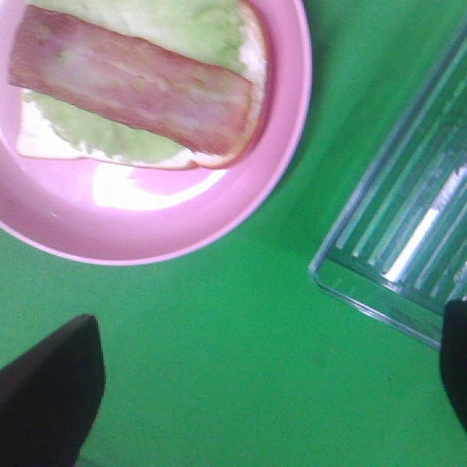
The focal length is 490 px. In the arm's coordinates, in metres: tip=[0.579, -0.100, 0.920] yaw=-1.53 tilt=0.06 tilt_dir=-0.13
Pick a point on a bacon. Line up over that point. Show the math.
Bacon: pixel (140, 85)
Spot straight below the gripper: (256, 188)
Offset right in the image ≈ -0.060 m
Offset up in the image ≈ 0.053 m
Image right, in the arm's axes = (cos(yaw), sin(yaw)) = (cos(-1.53), sin(-1.53)) = (0.041, -0.999)
Image up, in the arm's axes = (-sin(yaw), cos(yaw)) = (0.999, 0.041)
Move = offset right × image right + offset up × image up = -0.060 × (0.041, -0.999) + 0.053 × (0.999, 0.041) = (0.050, 0.062) m
Target = tip + move = (0.579, -0.100) + (0.050, 0.062) = (0.629, -0.038) m
Length of the move = √(0.050² + 0.062²) = 0.080 m
Already lined up (within 0.02 m)? 0.080 ≥ 0.02, so no
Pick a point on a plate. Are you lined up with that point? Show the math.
Plate: pixel (88, 211)
Spot straight below the gripper: (256, 188)
Offset right in the image ≈ -0.098 m
Offset up in the image ≈ -0.020 m
Image right, in the arm's axes = (cos(yaw), sin(yaw)) = (cos(-1.53), sin(-1.53)) = (0.041, -0.999)
Image up, in the arm's axes = (-sin(yaw), cos(yaw)) = (0.999, 0.041)
Move = offset right × image right + offset up × image up = -0.098 × (0.041, -0.999) + (-0.020) × (0.999, 0.041) = (-0.024, 0.097) m
Target = tip + move = (0.579, -0.100) + (-0.024, 0.097) = (0.555, -0.003) m
Length of the move = √((-0.024)² + 0.097²) = 0.100 m
Lined up (within 0.02 m)? 0.100 ≥ 0.02, so no
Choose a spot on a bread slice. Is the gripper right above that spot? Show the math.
Bread slice: pixel (41, 140)
Spot straight below the gripper: (256, 188)
Offset right in the image ≈ -0.116 m
Offset up in the image ≈ 0.023 m
Image right, in the arm's axes = (cos(yaw), sin(yaw)) = (cos(-1.53), sin(-1.53)) = (0.041, -0.999)
Image up, in the arm's axes = (-sin(yaw), cos(yaw)) = (0.999, 0.041)
Move = offset right × image right + offset up × image up = -0.116 × (0.041, -0.999) + 0.023 × (0.999, 0.041) = (0.018, 0.117) m
Target = tip + move = (0.579, -0.100) + (0.018, 0.117) = (0.597, 0.017) m
Length of the move = √(0.018² + 0.117²) = 0.118 m
Lined up (within 0.02 m)? 0.118 ≥ 0.02, so no
